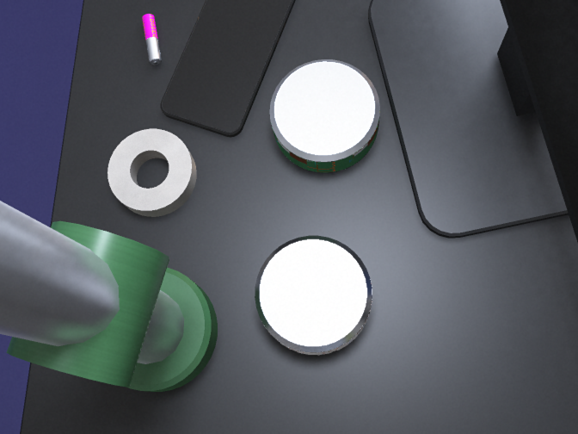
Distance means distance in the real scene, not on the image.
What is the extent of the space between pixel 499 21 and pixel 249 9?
8.06 inches

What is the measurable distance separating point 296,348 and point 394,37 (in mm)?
265

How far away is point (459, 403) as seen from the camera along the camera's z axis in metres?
0.52

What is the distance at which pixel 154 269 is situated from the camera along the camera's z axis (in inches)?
15.41

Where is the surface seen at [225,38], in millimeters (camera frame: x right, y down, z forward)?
(-53, -150, 600)

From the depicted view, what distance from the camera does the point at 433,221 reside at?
544mm

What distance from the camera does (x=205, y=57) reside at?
59.7cm

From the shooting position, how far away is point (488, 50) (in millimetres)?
576

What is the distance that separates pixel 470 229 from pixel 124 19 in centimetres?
34.5

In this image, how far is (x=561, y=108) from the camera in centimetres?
44.0

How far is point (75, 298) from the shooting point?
32.6 cm

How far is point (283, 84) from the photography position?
0.56m

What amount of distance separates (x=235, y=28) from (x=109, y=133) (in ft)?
0.45

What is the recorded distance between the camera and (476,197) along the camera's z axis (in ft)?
1.79

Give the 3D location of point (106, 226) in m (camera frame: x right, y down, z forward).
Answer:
(-0.148, 0.008, 0.575)

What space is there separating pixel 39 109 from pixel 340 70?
95.8cm

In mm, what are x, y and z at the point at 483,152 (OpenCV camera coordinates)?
(150, -49, 555)

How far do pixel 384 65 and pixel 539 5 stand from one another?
160 millimetres
